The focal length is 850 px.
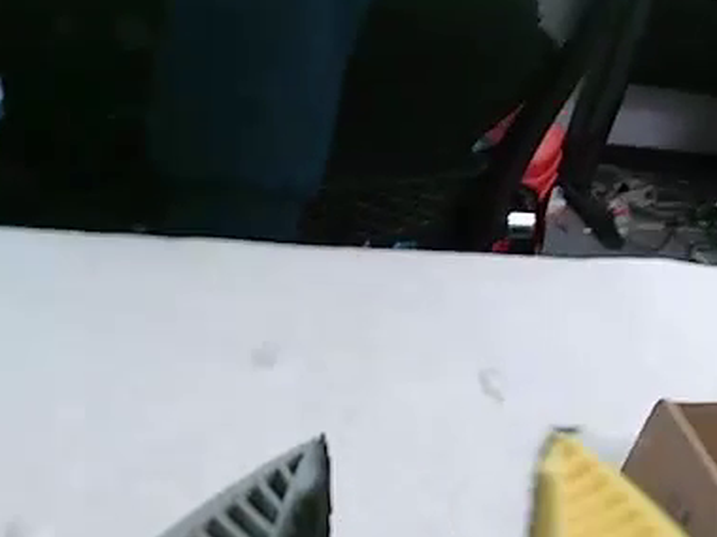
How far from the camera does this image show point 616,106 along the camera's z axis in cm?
228.7

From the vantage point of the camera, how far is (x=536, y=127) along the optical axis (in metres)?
0.730

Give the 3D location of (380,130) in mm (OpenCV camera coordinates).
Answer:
(17, -106, 659)

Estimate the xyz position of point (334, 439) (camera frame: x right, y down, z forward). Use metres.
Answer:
(-0.010, 0.074, 0.364)

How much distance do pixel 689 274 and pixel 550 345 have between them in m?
0.144

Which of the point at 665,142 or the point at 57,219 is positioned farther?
the point at 665,142

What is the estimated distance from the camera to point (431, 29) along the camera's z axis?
594 millimetres

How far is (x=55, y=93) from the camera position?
1.945ft

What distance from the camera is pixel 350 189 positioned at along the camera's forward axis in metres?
0.700

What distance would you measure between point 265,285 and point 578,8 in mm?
366

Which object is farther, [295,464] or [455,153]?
[455,153]

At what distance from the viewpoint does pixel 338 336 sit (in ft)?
1.390

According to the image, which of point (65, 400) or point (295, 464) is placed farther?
point (65, 400)

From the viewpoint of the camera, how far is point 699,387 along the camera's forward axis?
43.9 cm

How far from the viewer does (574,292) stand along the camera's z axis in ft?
1.619

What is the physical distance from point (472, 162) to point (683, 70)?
1.920 meters

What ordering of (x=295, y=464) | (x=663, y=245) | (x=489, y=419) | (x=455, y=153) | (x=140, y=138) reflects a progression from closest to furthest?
(x=295, y=464), (x=489, y=419), (x=140, y=138), (x=455, y=153), (x=663, y=245)

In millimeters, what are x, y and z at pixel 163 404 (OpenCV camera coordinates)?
(-83, 58, 367)

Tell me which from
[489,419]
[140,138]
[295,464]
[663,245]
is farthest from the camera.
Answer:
[663,245]

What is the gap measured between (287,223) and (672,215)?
1.985 m

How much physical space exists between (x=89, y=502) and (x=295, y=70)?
28.1 cm

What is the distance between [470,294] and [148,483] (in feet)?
0.706

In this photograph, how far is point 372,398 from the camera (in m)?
0.389
